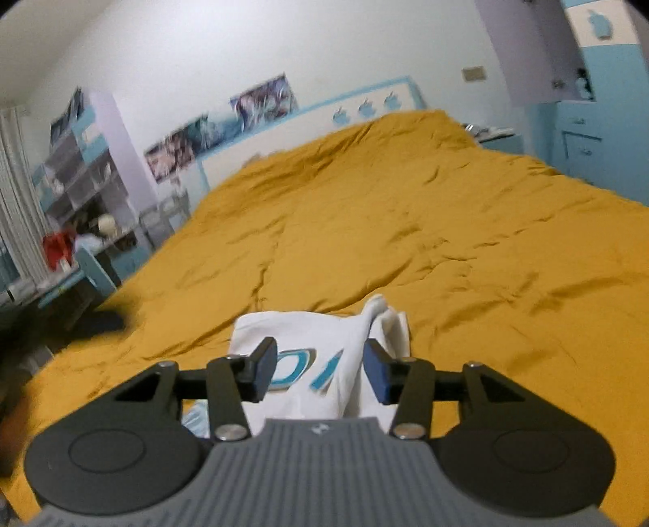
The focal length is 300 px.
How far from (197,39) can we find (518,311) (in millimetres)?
2452

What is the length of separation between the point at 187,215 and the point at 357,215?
1.744 meters

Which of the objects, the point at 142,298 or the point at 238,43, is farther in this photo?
the point at 238,43

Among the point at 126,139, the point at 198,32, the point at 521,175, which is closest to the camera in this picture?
the point at 521,175

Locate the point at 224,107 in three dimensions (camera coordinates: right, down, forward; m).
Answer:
(-0.685, -1.180, 1.841)

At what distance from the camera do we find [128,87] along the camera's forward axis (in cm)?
178.9

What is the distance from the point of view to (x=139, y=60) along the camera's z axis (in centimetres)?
166.4

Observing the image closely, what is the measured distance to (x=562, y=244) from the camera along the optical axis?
0.981 ft

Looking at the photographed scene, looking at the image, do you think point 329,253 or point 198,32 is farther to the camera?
point 198,32

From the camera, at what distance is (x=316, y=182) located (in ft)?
4.796

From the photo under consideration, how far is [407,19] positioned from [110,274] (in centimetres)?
282.9

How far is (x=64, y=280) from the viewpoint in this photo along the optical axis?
178.0cm

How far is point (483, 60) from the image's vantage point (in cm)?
139.5

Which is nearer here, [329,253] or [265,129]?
[329,253]

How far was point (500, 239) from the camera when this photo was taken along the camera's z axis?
1.232 feet

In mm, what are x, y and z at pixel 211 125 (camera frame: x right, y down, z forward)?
(-793, -1081, 1914)

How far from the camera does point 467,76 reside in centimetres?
148.1

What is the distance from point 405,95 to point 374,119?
0.862 feet

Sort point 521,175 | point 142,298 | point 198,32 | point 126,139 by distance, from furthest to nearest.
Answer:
1. point 126,139
2. point 198,32
3. point 142,298
4. point 521,175

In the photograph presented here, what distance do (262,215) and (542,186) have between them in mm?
1077

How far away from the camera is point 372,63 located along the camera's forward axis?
155.7 cm

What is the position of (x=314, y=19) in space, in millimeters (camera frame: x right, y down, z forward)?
(-49, -1641, 1450)

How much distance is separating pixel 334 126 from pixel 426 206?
142.6 centimetres
